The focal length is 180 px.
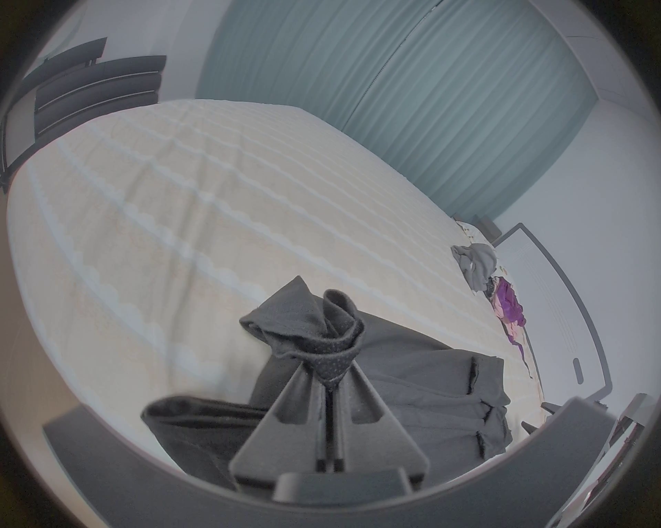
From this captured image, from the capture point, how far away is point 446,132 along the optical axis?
106.8 centimetres

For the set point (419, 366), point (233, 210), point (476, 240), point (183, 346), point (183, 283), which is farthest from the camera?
point (476, 240)

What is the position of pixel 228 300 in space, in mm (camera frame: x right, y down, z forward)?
(-87, 31, 139)

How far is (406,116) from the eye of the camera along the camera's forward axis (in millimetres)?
1078

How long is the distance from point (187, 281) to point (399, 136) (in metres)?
1.66

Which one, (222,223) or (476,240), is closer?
(222,223)

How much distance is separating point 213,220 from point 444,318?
0.41m

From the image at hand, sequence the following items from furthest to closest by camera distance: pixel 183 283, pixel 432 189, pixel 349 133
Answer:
1. pixel 432 189
2. pixel 349 133
3. pixel 183 283

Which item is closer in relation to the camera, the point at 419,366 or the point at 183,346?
the point at 183,346

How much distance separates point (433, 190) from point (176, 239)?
71.37 inches

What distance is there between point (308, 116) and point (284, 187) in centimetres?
98.9

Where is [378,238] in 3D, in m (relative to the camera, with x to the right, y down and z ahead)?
(0.092, -0.050, 0.335)

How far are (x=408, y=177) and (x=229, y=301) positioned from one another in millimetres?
1690

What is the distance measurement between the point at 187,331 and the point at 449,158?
182.7cm

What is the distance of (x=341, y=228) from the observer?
0.29 metres

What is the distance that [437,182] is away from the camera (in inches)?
53.74

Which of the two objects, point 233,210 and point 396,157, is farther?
point 396,157

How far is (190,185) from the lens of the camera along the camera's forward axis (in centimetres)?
17.8

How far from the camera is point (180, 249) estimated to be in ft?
0.45

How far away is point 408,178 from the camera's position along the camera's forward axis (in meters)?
1.41

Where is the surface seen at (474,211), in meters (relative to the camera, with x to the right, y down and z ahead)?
(1.453, -0.535, 1.455)

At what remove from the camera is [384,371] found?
0.15 metres

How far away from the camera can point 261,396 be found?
0.11m
